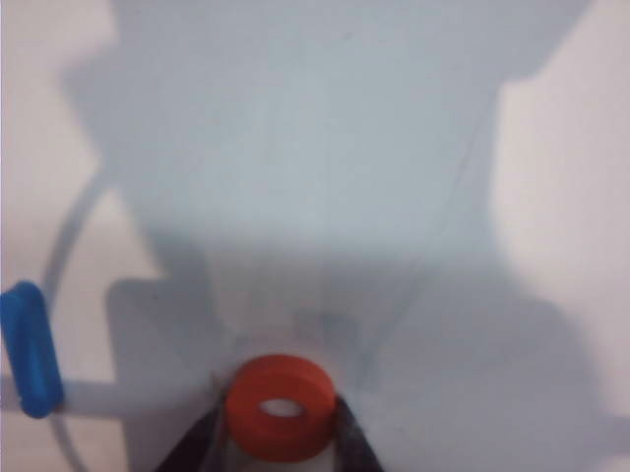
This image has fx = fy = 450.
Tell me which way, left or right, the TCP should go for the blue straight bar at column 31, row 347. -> left
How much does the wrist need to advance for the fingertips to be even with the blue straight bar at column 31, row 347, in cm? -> about 0.5cm
